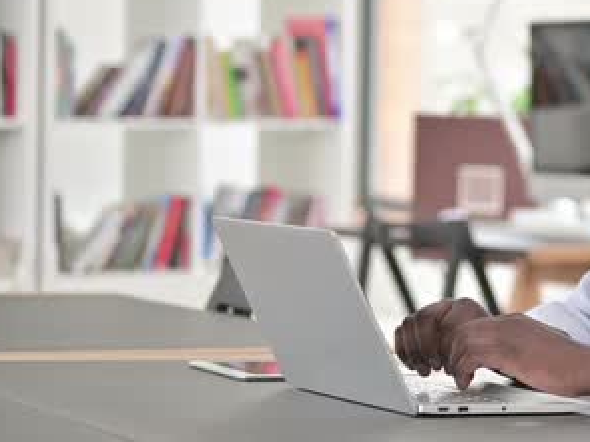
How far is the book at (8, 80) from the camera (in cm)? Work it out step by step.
Edge pixels: (10, 33), (10, 117)
Actual span across the view ~ 22.7 cm
Span in pixels = 117 - 33 = 84 px
Focal length ~ 3150 px
Distance = focal length * actual span / span in pixels = 3150 * 22.7 / 84 = 851.2 cm
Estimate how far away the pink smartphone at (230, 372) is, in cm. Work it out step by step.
Edge pixels: (190, 367), (279, 369)
Actual span across the view ~ 9.5 cm
Span in pixels = sqrt((279 - 190)**2 + (369 - 367)**2) = 89 px
Distance = focal length * actual span / span in pixels = 3150 * 9.5 / 89 = 336.2 cm
